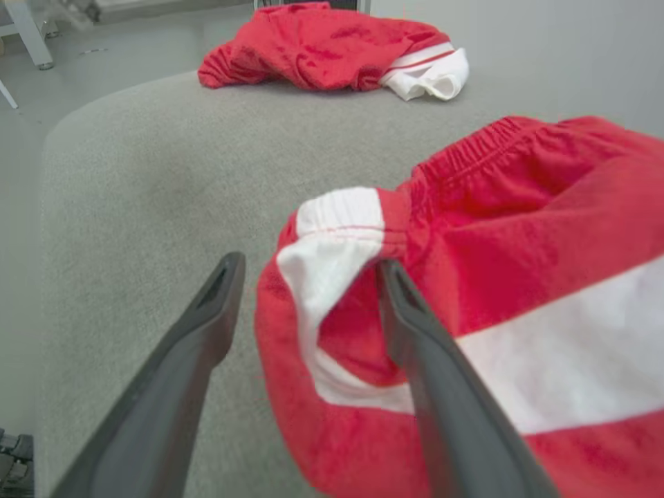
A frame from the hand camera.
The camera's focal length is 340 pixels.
measured distance the surface at [77, 369] to the surface at [101, 155]: 19 cm
the surface at [470, 126] to the surface at [459, 236] dist: 17 cm
depth of the surface at [101, 155]: 25 cm
camera distance the surface at [199, 140] minus the surface at [77, 369]: 12 cm
depth order the surface at [336, 57] vs the surface at [459, 236] - farther: the surface at [336, 57]
estimated 3D distance, the surface at [199, 140] to the surface at [513, 25]: 65 cm
the surface at [513, 25] distance from viewpoint: 62 cm
